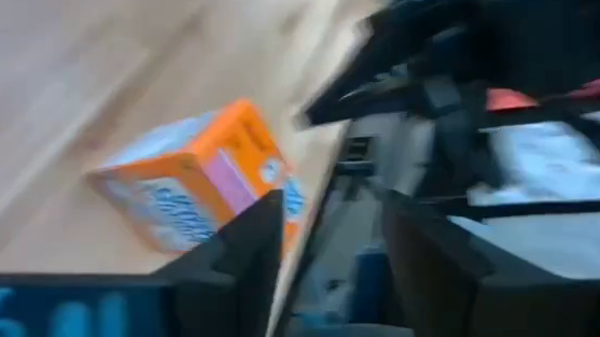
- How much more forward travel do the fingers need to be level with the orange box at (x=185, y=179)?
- Looks like 0.044 m.
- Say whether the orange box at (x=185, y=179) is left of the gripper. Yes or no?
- yes
